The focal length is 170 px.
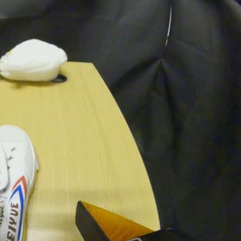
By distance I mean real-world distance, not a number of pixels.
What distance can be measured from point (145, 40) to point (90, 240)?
871 mm

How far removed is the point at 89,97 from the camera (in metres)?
0.448

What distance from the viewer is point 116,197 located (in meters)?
0.244

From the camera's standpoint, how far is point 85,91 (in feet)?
1.524

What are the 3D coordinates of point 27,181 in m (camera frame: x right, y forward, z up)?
(-0.105, 0.174, -0.085)

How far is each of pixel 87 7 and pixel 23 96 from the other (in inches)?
21.58

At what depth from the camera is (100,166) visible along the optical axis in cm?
28.5

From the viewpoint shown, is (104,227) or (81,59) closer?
(104,227)

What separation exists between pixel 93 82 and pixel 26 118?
0.851ft

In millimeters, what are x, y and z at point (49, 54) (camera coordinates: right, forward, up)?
(-168, 401, 201)

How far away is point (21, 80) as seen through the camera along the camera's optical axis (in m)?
0.422

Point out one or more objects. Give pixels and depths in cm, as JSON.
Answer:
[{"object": "white plush", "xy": [33, 60], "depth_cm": 38.4}, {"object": "wooden table", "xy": [80, 147], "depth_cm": 30.5}, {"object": "white canvas shoe", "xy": [6, 185], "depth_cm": 15.0}]

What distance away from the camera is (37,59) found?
38.8 centimetres

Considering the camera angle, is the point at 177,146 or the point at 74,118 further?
the point at 177,146

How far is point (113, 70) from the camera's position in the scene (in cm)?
82.9

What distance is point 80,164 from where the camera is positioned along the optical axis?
274 mm

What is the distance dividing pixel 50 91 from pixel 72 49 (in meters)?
0.380

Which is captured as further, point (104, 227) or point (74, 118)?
point (74, 118)
